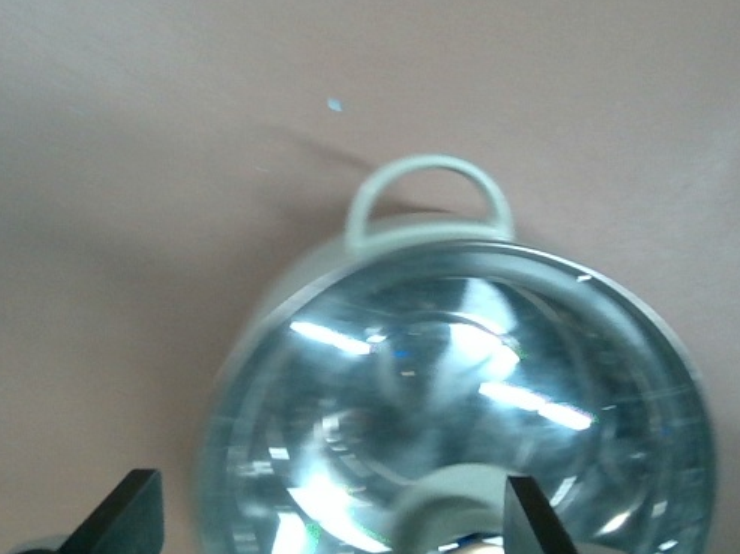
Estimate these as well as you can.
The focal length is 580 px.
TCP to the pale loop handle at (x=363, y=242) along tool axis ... 10 centimetres
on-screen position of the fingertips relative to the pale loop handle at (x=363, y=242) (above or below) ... below
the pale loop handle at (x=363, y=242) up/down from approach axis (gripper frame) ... up by 7 centimetres
